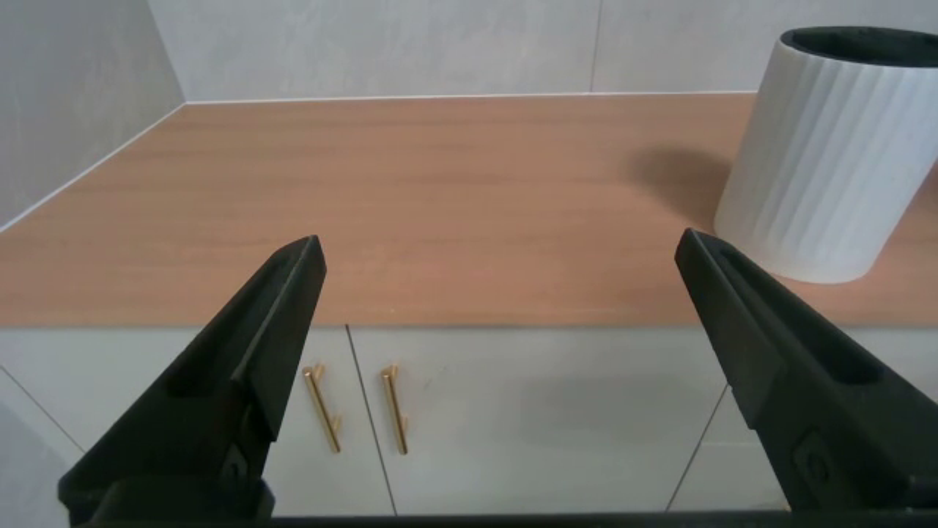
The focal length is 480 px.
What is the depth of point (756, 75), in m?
0.857
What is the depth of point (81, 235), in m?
0.541
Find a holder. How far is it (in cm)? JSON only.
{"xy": [843, 147], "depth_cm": 37.5}
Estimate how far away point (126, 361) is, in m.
0.502
